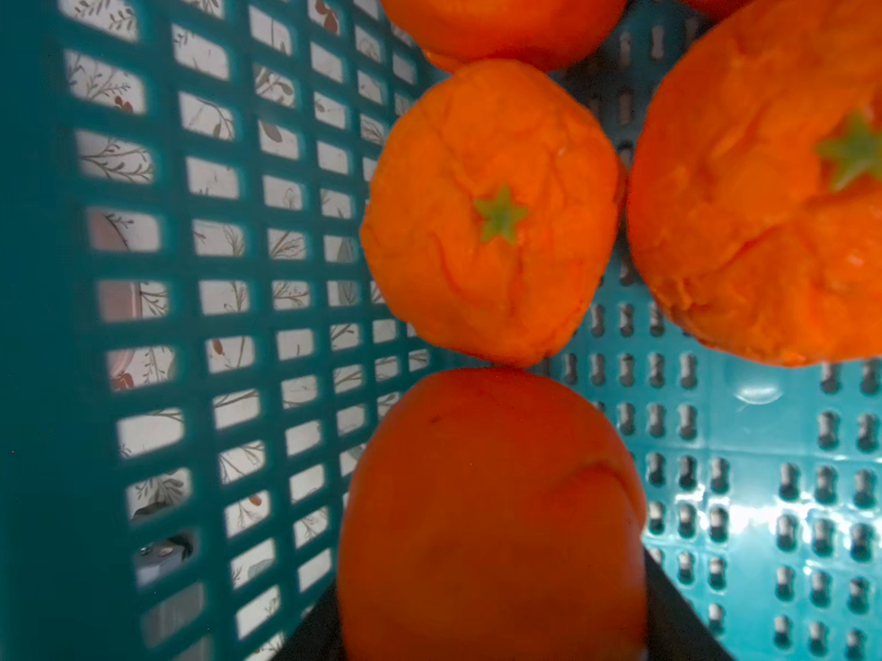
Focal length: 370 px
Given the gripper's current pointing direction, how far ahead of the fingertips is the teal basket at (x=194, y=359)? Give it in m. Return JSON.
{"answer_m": 0.006}
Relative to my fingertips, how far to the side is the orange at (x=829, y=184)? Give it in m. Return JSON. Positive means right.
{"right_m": 0.050}
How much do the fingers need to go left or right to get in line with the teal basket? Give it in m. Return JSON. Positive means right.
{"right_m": -0.065}
